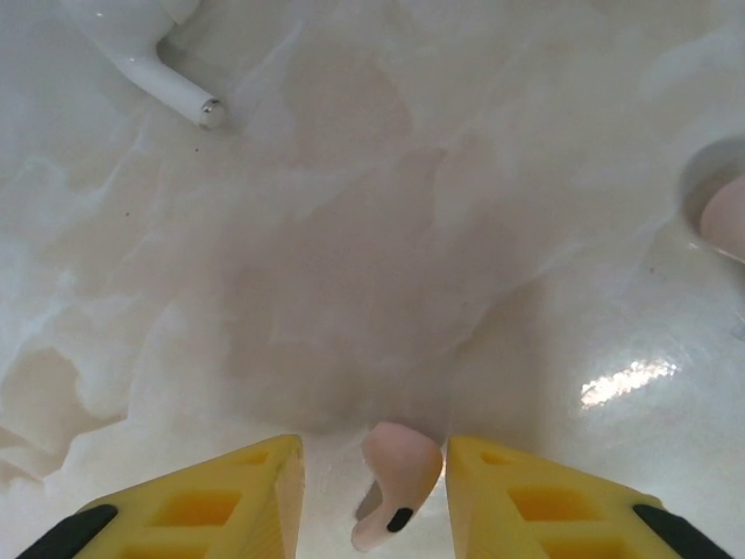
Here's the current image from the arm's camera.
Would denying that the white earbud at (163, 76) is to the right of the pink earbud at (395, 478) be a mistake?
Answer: no
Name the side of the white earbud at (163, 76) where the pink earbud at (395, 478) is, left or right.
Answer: right
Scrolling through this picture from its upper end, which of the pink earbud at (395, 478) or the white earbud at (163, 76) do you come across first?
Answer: the white earbud
